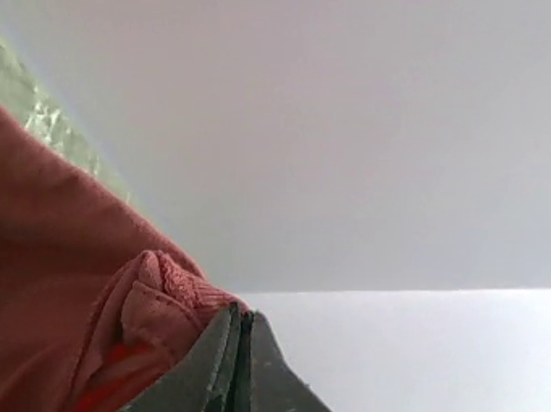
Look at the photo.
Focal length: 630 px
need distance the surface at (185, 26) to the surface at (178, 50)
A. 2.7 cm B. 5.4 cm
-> A. 2.7 cm
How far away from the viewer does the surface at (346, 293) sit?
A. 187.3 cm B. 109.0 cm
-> B. 109.0 cm
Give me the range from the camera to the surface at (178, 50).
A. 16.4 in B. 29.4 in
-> A. 16.4 in
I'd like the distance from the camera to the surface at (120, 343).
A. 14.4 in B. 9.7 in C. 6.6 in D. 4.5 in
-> C. 6.6 in
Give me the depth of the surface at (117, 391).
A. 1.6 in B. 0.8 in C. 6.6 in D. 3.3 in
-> C. 6.6 in
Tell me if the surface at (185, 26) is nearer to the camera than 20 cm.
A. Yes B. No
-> B. No
